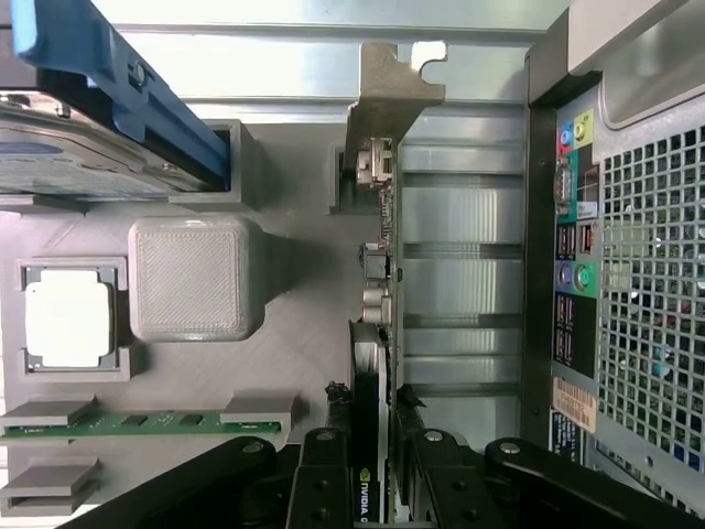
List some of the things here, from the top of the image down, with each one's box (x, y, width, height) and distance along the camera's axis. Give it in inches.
1. hard drive: [0, 0, 231, 201]; 3.8 in
2. gray plastic box: [129, 214, 139, 128]; 3.8 in
3. green RAM stick: [0, 411, 281, 29]; 8.7 in

